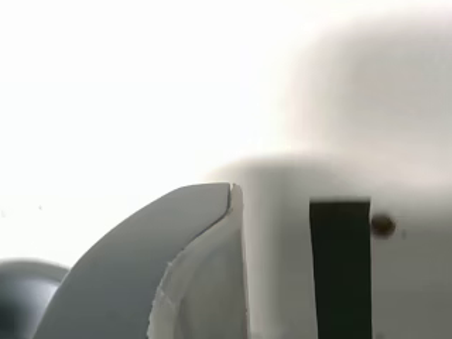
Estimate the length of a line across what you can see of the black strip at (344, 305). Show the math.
Actual size ≈ 1.9 cm
Edges: (317, 306), (371, 305)
Size in pixels = √((371 - 317)² + (306 - 305)²) = 54 px
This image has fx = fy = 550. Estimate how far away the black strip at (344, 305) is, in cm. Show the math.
Depth = focal length · actual size / size in pixels = 550 · 1.9 / 54 = 19.4 cm
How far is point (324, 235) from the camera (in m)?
0.191
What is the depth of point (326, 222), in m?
0.188
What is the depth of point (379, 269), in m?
0.192
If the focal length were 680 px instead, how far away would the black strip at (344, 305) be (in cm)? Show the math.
Depth = focal length · actual size / size in pixels = 680 · 1.9 / 54 = 23.9 cm
